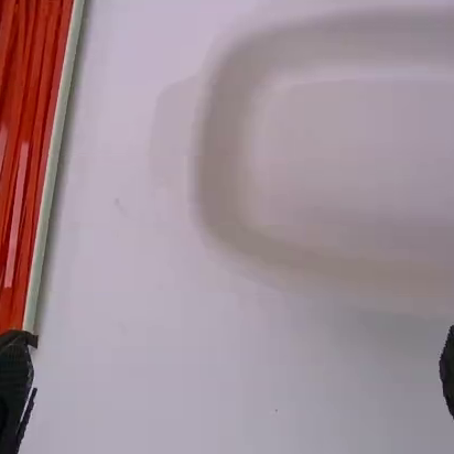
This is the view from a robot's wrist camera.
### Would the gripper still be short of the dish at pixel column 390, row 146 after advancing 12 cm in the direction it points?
Yes.

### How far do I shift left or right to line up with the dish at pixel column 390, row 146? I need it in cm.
Right: 8.1 cm.

